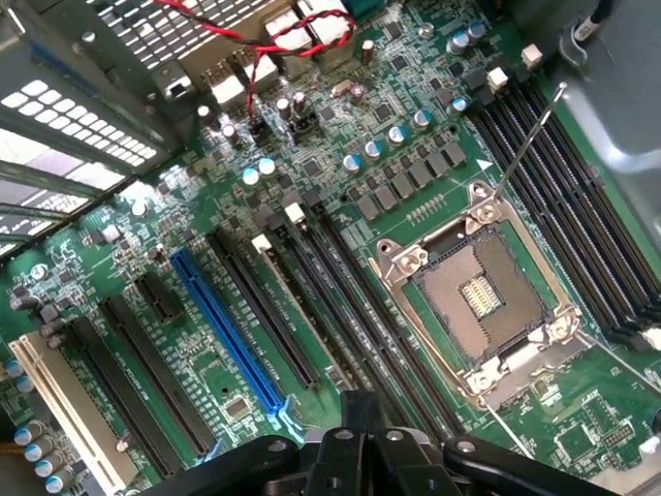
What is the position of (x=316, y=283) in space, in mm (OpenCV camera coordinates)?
(-7, 15, 204)

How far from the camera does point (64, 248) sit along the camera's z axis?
203 millimetres

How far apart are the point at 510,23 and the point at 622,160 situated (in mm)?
91

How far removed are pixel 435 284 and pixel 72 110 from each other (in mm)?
169

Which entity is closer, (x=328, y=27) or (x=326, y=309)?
(x=328, y=27)

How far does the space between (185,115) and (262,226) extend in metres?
0.069

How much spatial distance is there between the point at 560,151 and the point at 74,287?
258mm

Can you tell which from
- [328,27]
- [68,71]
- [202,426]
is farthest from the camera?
[202,426]

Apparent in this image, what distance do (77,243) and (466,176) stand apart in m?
0.201

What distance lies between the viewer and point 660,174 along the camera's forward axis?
0.187 m

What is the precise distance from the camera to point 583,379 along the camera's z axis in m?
0.212

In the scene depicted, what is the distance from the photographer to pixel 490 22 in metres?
0.210

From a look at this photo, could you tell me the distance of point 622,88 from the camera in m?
0.182

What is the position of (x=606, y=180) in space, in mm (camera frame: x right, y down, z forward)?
(146, -38, 212)

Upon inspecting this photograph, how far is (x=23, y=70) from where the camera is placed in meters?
0.104

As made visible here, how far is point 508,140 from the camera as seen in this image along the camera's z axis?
0.208 meters

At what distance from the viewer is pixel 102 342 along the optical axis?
20.3 centimetres

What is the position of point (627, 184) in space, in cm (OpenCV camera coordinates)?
(15.3, -3.5, 20.6)

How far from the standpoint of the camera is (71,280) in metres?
0.203

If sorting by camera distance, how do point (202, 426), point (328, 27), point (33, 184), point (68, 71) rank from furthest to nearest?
1. point (202, 426)
2. point (328, 27)
3. point (33, 184)
4. point (68, 71)

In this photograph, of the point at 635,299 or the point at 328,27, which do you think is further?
the point at 635,299

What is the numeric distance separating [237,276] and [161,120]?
0.082 m
